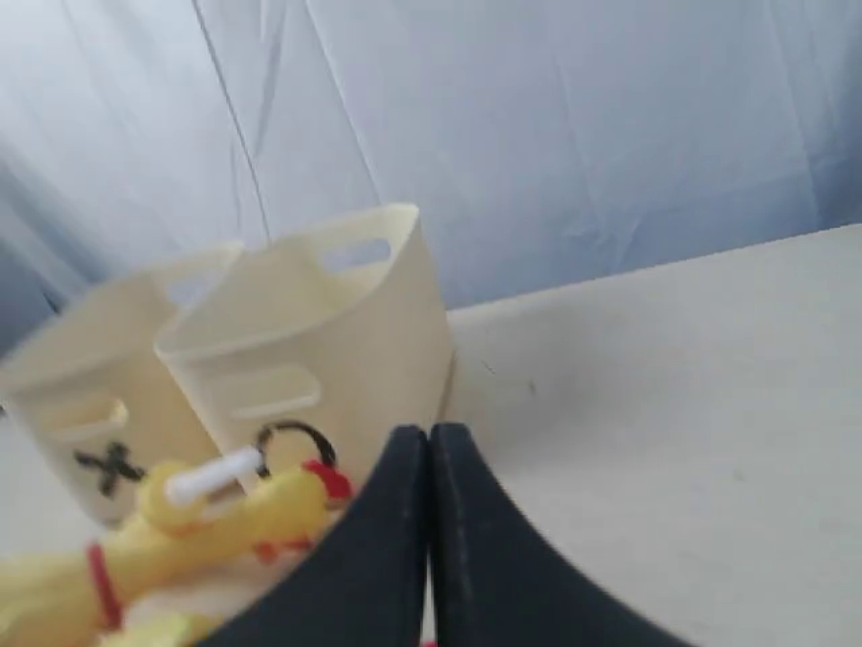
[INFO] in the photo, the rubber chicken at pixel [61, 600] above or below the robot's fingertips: Below
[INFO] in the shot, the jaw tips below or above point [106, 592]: Above
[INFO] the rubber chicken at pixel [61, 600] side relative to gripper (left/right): Left
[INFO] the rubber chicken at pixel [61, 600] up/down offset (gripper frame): Down: 21 centimetres
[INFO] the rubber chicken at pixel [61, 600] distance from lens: 37 centimetres
